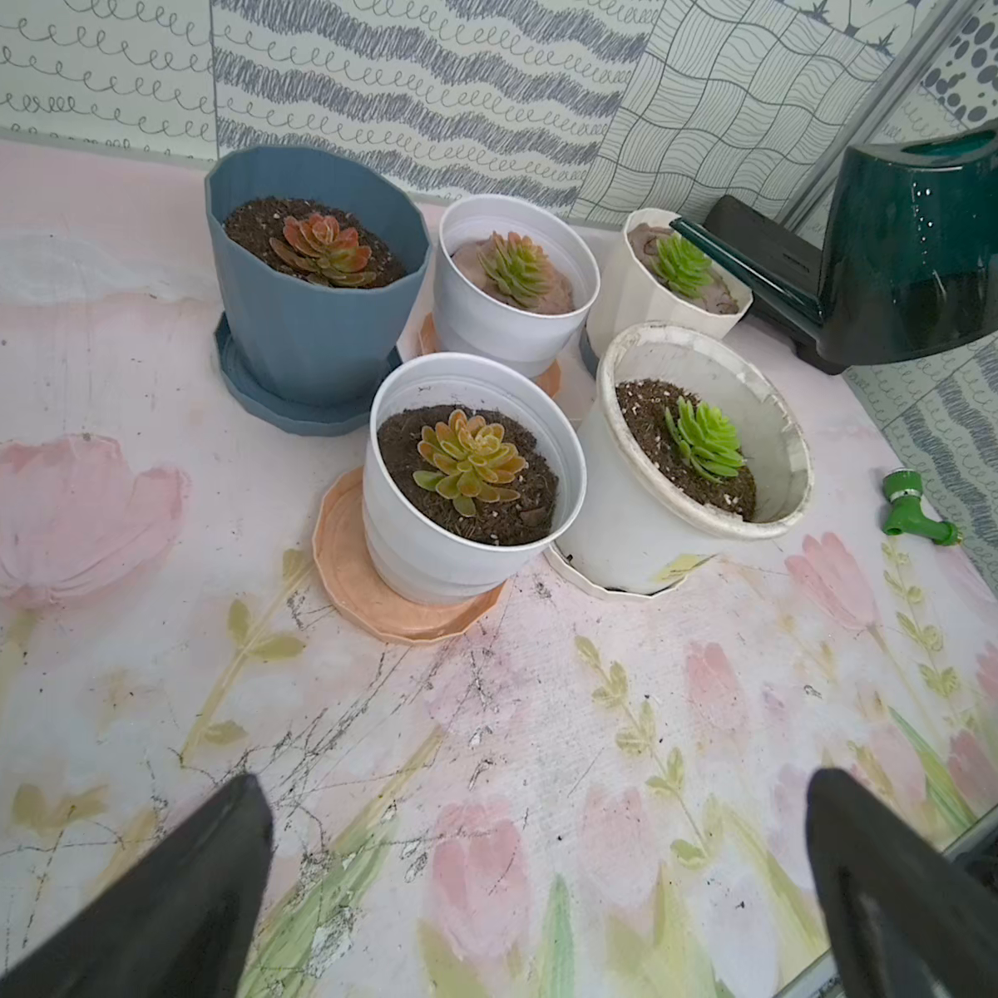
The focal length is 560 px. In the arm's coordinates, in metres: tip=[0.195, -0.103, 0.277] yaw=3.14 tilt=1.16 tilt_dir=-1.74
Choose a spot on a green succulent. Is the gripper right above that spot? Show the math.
Green succulent: at (701, 427)
Where the gripper would land: (361, 900)
Error right in the picture ≈ 0.174 m
Error up in the picture ≈ 0.254 m
Picture right, in the arm's axes = (cos(yaw), sin(yaw)) = (cos(3.14), sin(3.14)) = (-1.000, 0.002)
Picture up, in the arm's axes = (-sin(yaw), cos(yaw)) = (-0.002, -1.000)
Move = error right × picture right + error up × picture up = 0.174 × (-1.000, 0.002) + 0.254 × (-0.002, -1.000) = (-0.175, -0.254) m
New position = tip + move = (0.195, -0.103) + (-0.175, -0.254) = (0.020, -0.357) m
Length of the move = √((-0.175)² + (-0.254)²) = 0.308 m
Lined up (within 0.02 m)? 0.308 ≥ 0.02, so no
